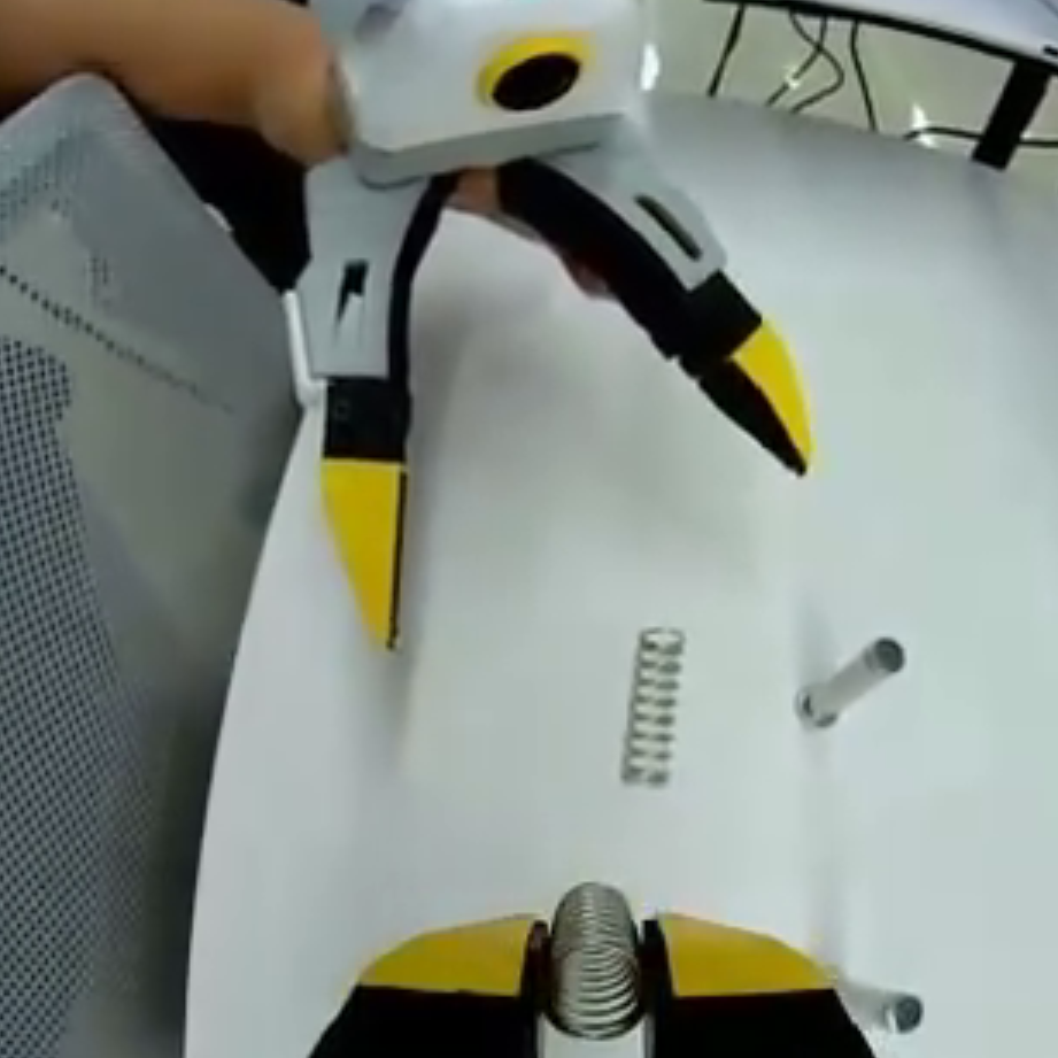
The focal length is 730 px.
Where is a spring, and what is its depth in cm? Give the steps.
Pixel: (659, 653)
Edges: (644, 783), (660, 629)
Apparent size = √((660 − 644)² + (783 − 629)²) = 155 px
Real size ≈ 5.4 cm
Depth = focal length × real size ÷ apparent size = 730 × 5.4 ÷ 155 = 25.4 cm
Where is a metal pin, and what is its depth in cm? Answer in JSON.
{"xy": [828, 701], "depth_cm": 22.8}
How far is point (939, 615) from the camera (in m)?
0.265
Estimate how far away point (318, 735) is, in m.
0.235
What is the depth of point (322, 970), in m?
0.204
